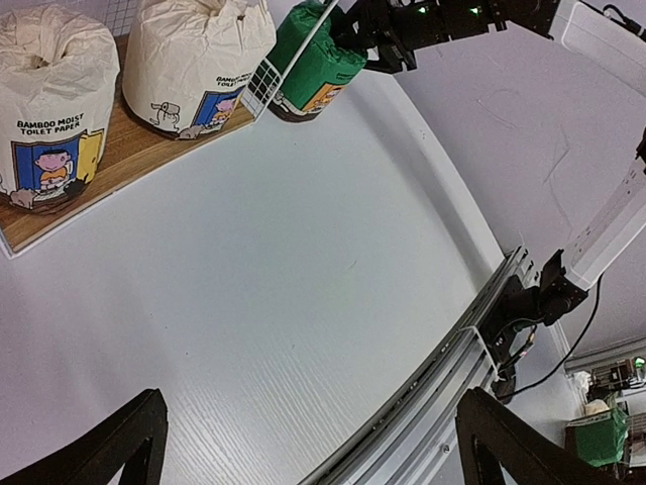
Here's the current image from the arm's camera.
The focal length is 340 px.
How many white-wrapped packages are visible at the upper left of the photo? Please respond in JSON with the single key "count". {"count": 2}
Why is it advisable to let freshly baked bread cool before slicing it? Cooling allows the crumb to set, so the bread slices cleanly without becoming gummy.
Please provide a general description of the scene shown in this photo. Paper-wrapped toilet rolls stand in a white wire basket with a wooden base at the upper left, next to a pale work surface. A robotic arm reaches in from the upper right and grips a green-wrapped roll at the end of the basket. Dark gripper fingers are visible along the lower edge of the view.
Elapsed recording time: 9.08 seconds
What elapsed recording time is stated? The stated elapsed recording time is 9.08 seconds.
Can you tell me which is farther away, the point at column 66, row 337 or the bottom board seen at column 101, row 172? The bottom board seen at column 101, row 172.
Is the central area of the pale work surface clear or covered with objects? The central area of the work surface is clear.
